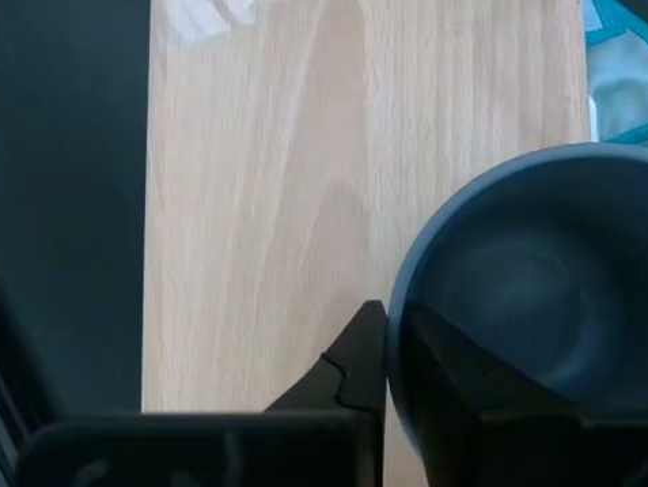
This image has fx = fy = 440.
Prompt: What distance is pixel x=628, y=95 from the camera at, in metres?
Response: 0.204 m.

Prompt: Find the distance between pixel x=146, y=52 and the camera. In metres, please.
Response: 0.269 m.

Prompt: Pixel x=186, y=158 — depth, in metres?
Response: 0.215 m.

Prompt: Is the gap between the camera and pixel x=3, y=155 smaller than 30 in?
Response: Yes.

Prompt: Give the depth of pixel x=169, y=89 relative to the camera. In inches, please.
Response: 8.6 in.

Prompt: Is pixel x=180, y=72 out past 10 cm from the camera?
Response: Yes.

